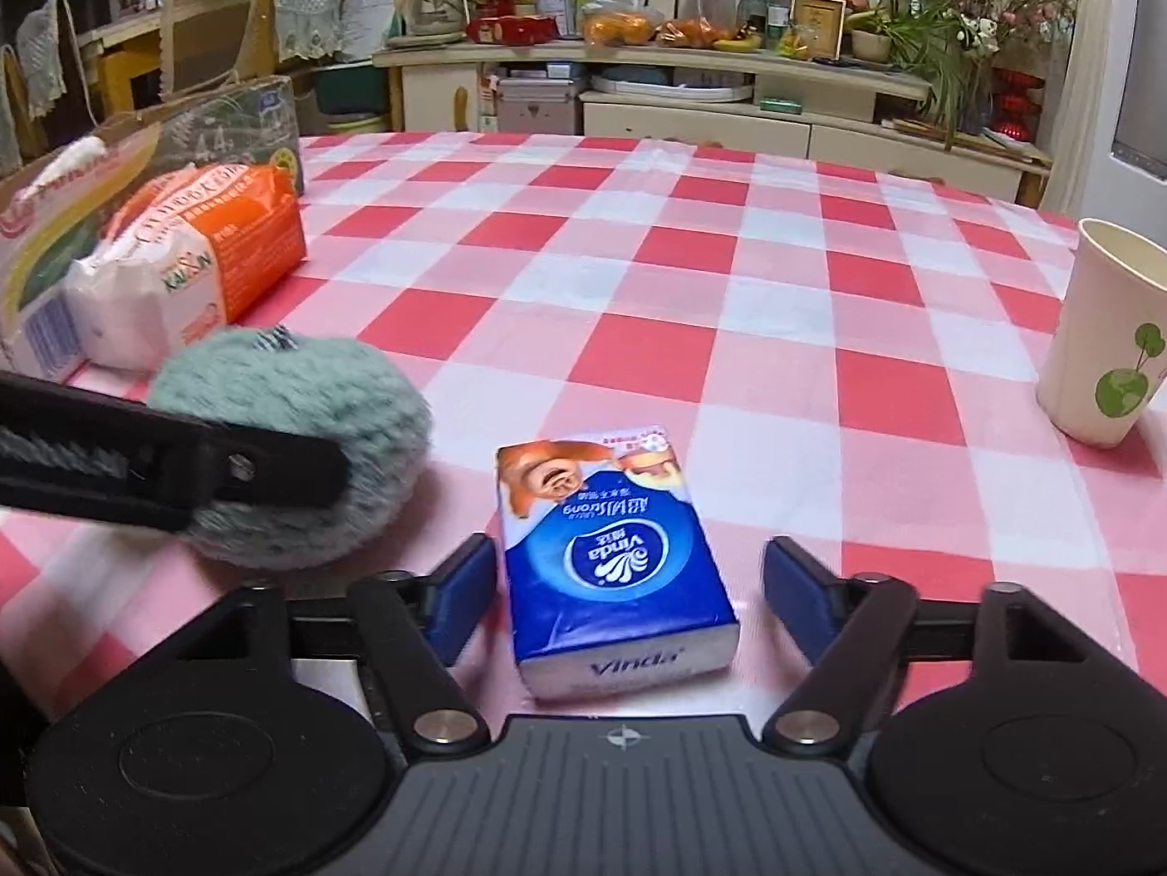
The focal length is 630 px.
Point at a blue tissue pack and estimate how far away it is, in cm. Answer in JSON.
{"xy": [615, 593], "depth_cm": 11.9}
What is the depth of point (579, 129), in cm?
139.0
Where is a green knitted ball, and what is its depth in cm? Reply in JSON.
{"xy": [343, 391], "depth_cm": 15.2}
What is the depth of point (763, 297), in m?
0.298
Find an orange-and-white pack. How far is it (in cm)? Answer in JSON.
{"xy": [187, 255], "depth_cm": 22.6}
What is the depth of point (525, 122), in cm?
138.7
